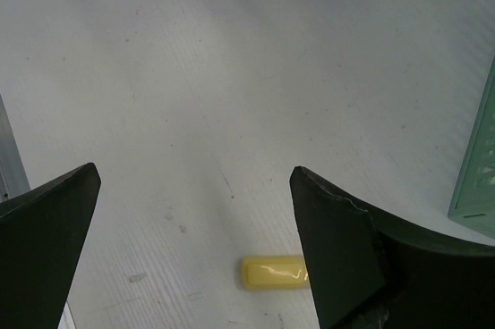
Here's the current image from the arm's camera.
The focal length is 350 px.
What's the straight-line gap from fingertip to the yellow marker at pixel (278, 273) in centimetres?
Distance is 15 centimeters.

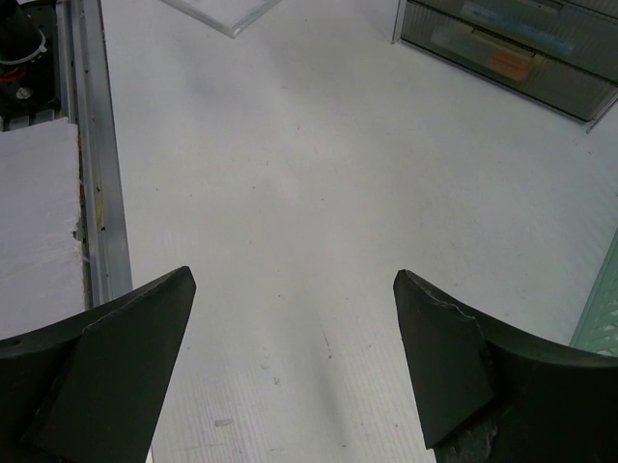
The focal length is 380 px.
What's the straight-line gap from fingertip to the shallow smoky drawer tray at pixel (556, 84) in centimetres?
Distance is 40 centimeters.

